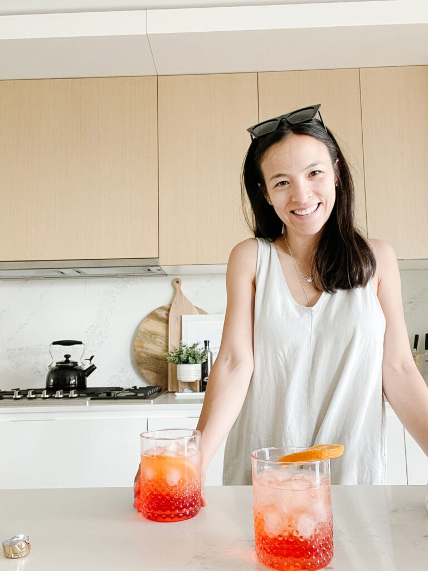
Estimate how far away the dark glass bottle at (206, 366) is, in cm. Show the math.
Opposite edges: (208, 340), (204, 391)
True size ≈ 26.4 cm
Size in pixels = √((208 - 204)² + (391 - 340)²) = 51 px
Focal length ≈ 520 px
Distance from the camera = focal length · true size / size in pixels = 520 · 26.4 / 51 = 269.2 cm
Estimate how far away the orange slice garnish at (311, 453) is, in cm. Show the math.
Opposite edges: (279, 458), (343, 452)
True size ≈ 7.1 cm
Size in pixels = √((343 - 279)² + (458 - 452)²) = 64 px
Distance from the camera = focal length · true size / size in pixels = 520 · 7.1 / 64 = 57.7 cm
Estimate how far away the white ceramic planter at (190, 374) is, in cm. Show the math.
Opposite edges: (176, 373), (201, 373)
True size ≈ 12.6 cm
Size in pixels = 201 - 176 = 25 px
Distance from the camera = focal length · true size / size in pixels = 520 · 12.6 / 25 = 262.1 cm
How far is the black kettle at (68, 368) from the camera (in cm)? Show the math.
Opposite edges: (69, 340), (69, 391)
True size ≈ 25.2 cm
Size in pixels = 391 - 340 = 51 px
Distance from the camera = focal length · true size / size in pixels = 520 · 25.2 / 51 = 256.9 cm
